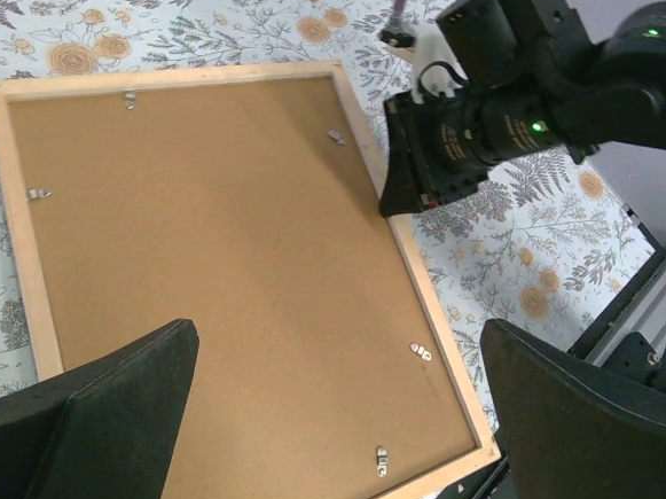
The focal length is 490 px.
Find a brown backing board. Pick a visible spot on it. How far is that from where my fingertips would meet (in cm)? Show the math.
Where the fingertips would meet: at (341, 324), depth ≈ 14.9 cm
Brown backing board: at (209, 223), depth ≈ 44.5 cm
Ahead = object depth - fingertip depth = 44.5 - 14.9 = 29.6 cm
Right of the fingertips ≈ -12.4 cm
Down from the fingertips ≈ -5.4 cm
Straight-line distance = √(ahead² + right² + down²) = √(29.6² + (-12.4)² + (-5.4)²) = 32.5 cm
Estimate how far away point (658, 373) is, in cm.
45.7
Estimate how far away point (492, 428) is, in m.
0.48
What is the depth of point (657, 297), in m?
0.63
